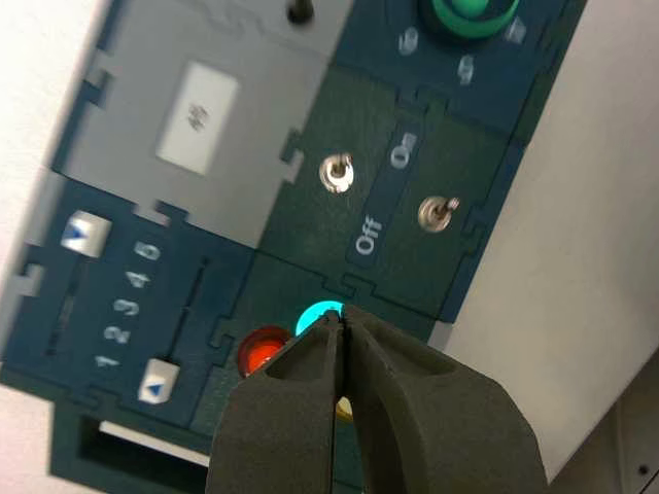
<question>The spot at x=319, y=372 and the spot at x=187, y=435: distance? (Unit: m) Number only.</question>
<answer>0.167</answer>
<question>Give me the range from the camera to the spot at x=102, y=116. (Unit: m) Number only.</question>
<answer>0.208</answer>
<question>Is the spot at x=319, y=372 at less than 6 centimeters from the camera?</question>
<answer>Nope</answer>
